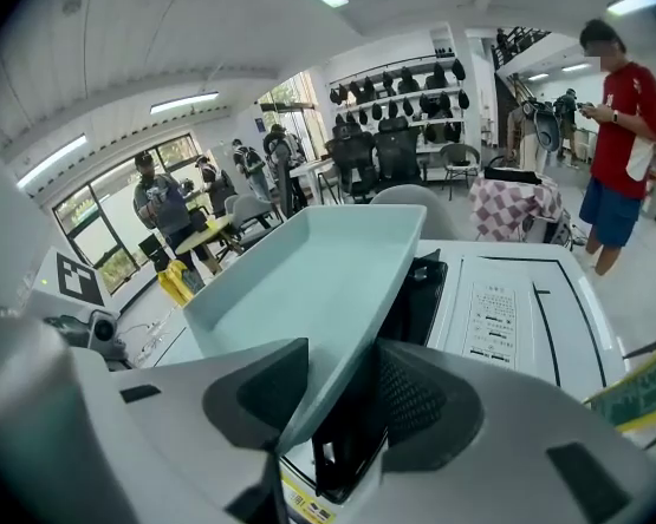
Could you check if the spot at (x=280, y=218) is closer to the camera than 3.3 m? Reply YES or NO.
YES

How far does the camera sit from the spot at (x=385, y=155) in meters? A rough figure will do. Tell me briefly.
Depth: 1.8 m.

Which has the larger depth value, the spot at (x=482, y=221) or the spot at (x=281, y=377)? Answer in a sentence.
That would be the spot at (x=482, y=221).

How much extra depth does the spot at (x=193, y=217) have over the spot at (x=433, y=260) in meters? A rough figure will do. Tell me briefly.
By about 1.2 m.

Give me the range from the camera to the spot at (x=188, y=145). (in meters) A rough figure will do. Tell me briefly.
3.2 m or so.

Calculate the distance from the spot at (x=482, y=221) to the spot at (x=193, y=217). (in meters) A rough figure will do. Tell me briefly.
Looks like 2.2 m.

